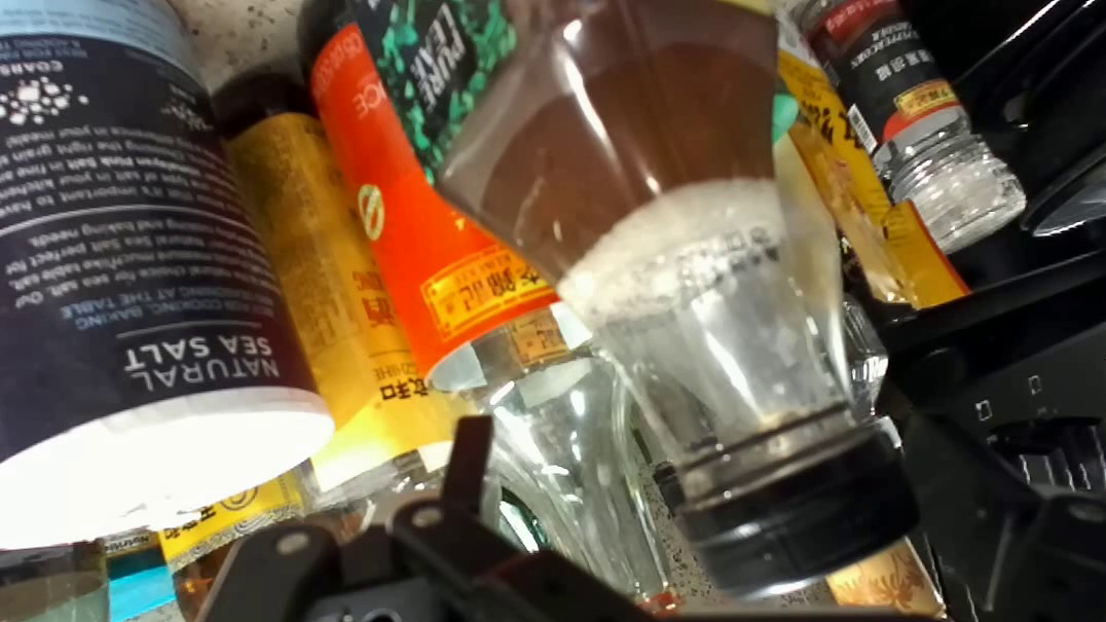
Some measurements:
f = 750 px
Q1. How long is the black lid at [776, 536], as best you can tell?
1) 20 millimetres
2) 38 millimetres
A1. 2

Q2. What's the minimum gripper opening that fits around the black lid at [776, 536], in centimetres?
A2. 1.7 centimetres

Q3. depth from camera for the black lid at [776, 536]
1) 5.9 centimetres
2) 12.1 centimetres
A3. 2

